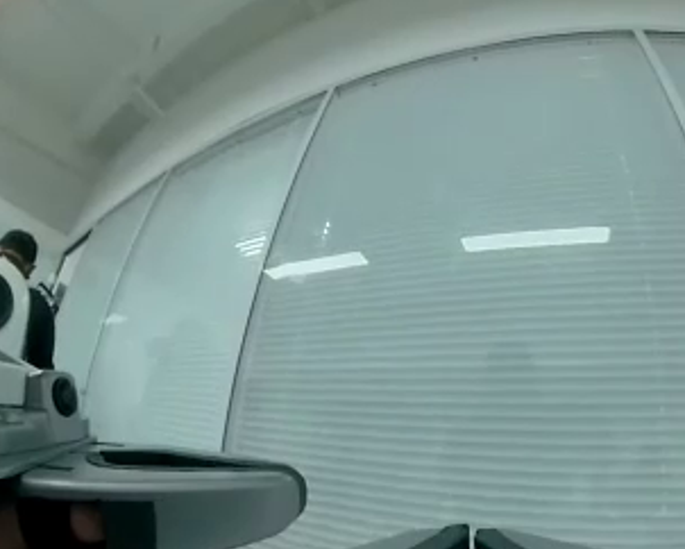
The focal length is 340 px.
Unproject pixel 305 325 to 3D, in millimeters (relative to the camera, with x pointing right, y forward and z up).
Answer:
(-83, 777, -109)

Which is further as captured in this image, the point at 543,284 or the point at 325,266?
the point at 325,266

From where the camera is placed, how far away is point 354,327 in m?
0.697

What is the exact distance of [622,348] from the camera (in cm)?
39.7

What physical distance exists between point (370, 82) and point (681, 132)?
0.974 meters

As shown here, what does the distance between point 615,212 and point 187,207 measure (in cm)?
146.7

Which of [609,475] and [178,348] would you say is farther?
[178,348]

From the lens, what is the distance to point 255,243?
1035mm

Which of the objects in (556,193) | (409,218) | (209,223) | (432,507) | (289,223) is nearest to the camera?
(432,507)

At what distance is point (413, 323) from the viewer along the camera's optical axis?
628 millimetres

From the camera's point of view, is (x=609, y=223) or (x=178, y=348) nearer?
(x=609, y=223)

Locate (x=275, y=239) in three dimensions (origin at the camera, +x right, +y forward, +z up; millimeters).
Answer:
(-180, 987, 95)

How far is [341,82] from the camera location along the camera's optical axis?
126.2 cm

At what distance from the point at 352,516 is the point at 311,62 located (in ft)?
5.688

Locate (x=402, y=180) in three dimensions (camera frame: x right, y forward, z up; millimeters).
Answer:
(136, 841, 230)

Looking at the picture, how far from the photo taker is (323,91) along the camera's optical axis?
130.1cm

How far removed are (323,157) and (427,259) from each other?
55.3 centimetres

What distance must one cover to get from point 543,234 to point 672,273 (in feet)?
0.813

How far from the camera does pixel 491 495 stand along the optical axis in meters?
0.405

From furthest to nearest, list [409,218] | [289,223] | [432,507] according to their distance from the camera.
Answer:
1. [289,223]
2. [409,218]
3. [432,507]

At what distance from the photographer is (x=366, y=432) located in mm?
574

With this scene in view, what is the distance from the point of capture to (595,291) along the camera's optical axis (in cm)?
46.6

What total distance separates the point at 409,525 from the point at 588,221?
24.96 inches
